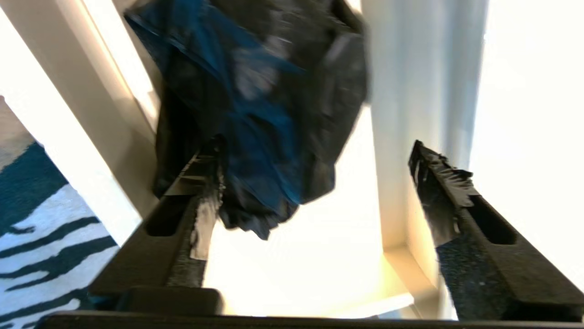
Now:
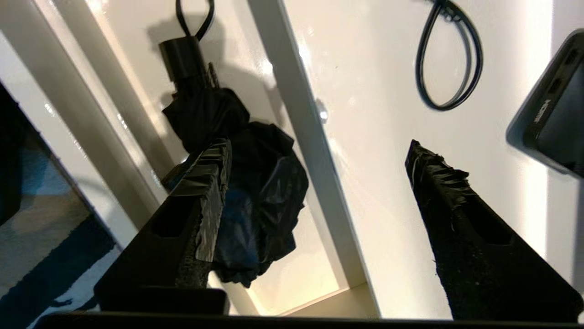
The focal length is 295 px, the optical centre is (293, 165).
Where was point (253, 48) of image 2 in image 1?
out of view
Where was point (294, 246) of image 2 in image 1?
[333, 185]
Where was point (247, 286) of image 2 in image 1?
[264, 237]
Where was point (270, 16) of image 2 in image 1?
out of view
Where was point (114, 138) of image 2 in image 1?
out of view
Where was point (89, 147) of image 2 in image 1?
out of view
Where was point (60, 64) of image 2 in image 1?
out of view
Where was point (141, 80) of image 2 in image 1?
out of view
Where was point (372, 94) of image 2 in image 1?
out of view
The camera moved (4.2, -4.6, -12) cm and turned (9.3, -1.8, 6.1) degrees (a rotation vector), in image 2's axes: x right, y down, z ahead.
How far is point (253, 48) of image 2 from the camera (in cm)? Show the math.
In image 1: out of view, so can't triangulate
Estimated depth ≈ 31.4 cm
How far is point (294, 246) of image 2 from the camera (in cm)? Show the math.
In image 1: (333, 185)
Lens distortion: small
Without the rotation = (333, 185) rotated by (-9.3, 1.8, -6.1) degrees = (348, 229)
Parallax in x = 348 - 294 = 54 px
Pixels from centre = 348 - 293 = 55 px
Depth = (focal length · move right - pixels from centre · move ahead) / parallax = (295 · 4.2 - 55 · (-12)) / 54 = (1239 - (-660)) / 54 = 1899 / 54 = 35.2 cm
